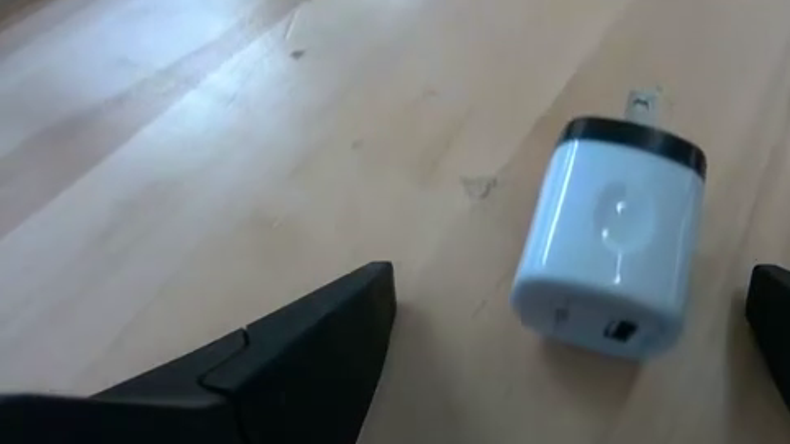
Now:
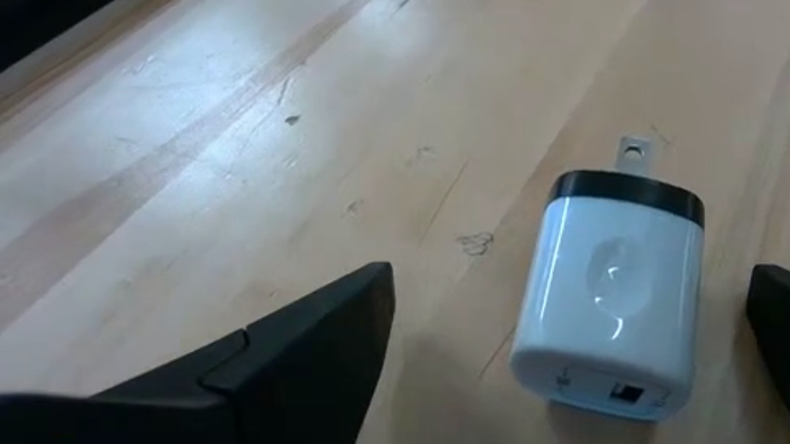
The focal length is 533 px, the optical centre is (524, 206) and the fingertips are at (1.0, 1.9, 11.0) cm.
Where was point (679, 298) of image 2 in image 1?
[678, 240]
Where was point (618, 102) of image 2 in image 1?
[624, 60]
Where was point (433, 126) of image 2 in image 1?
[439, 68]
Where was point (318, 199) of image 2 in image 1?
[322, 133]
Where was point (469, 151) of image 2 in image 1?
[475, 97]
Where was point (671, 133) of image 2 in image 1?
[674, 94]
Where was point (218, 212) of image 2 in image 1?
[221, 139]
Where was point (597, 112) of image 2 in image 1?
[603, 68]
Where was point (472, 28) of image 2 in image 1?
out of view
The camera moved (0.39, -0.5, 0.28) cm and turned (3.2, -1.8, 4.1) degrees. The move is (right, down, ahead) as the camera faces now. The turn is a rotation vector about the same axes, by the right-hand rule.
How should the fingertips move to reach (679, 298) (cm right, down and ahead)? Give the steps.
In image 1: (678, 240)
Lens distortion: small
Corrected for the turn = (678, 240) rotated by (-3.2, 1.8, -4.1) degrees = (700, 259)
Disparity in y = 259 - 298 = -39 px
Pixels from centre = 259 - 206 = 53 px
Depth = (focal length × move down - pixels from centre × move ahead) / disparity = (533 × (-0.5) - 53 × 0.28) / (-39) = (-266.5 - 14.84) / (-39) = -281.34 / (-39) = 7.2 cm
Right of the camera = (x - centre x) × depth / focal length = (679 - 524) × 7.2 / 533 = 2.1 cm
Down from the camera = (y - centre y) × depth / focal length = (298 - 206) × 7.2 / 533 = 1.2 cm
Offset = (right, down, depth) - fingertips = (2.1, 1.2, 7.2) - (1.0, 1.9, 11.0) = (1.1, -0.7, -3.8) cm
Between the fingers? no
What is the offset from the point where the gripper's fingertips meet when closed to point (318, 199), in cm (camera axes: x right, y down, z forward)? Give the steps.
In image 1: (322, 133)
Lens distortion: small
Corrected for the turn = (322, 133) rotated by (-3.2, 1.8, -4.1) degrees = (338, 178)
Disparity in y = 178 - 199 = -21 px
Pixels from centre = 178 - 206 = -28 px
Depth = (focal length × move down - pixels from centre × move ahead) / disparity = (533 × (-0.5) - (-28) × 0.28) / (-21) = (-266.5 - (-7.84)) / (-21) = -258.66 / (-21) = 12.3 cm
Right of the camera = (x - centre x) × depth / focal length = (318 - 524) × 12.3 / 533 = -4.8 cm
Down from the camera = (y - centre y) × depth / focal length = (199 - 206) × 12.3 / 533 = -0.2 cm
Offset = (right, down, depth) - fingertips = (-4.8, -0.2, 12.3) - (1.0, 1.9, 11.0) = (-5.8, -2.1, 1.3) cm
Between the fingers? no
